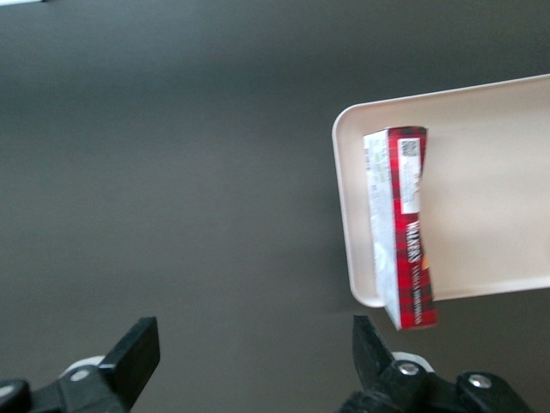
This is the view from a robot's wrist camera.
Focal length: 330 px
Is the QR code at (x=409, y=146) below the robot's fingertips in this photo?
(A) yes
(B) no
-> B
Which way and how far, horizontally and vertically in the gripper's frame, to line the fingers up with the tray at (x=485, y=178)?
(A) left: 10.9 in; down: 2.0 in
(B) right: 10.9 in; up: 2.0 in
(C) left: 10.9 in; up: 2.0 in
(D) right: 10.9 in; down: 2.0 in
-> B
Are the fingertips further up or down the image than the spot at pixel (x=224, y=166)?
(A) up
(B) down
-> B
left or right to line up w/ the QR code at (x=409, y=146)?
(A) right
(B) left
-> A
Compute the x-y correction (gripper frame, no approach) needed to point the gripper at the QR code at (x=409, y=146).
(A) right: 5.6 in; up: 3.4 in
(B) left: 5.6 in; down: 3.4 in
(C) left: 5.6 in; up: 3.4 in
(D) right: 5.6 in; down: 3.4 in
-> A
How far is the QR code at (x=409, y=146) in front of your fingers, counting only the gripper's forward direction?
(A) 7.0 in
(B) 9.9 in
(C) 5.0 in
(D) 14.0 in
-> A
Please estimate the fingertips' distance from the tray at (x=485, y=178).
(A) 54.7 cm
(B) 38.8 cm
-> B
